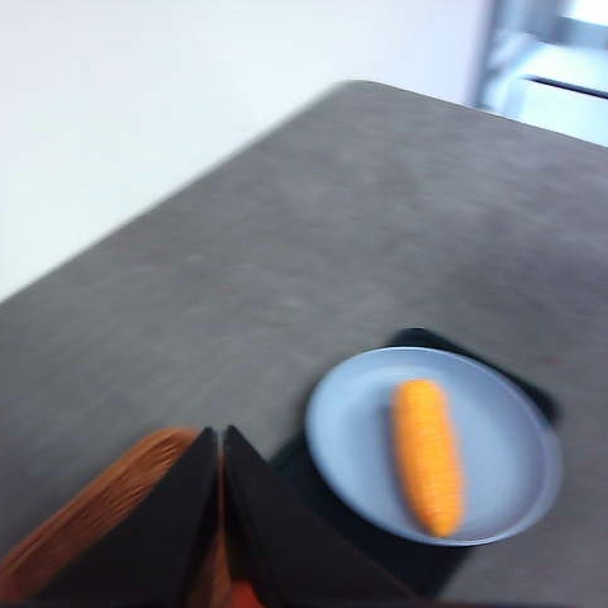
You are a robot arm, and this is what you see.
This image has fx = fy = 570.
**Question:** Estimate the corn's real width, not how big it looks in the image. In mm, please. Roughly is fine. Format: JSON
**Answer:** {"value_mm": 51}

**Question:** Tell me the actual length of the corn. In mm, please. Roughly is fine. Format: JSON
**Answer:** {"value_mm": 146}

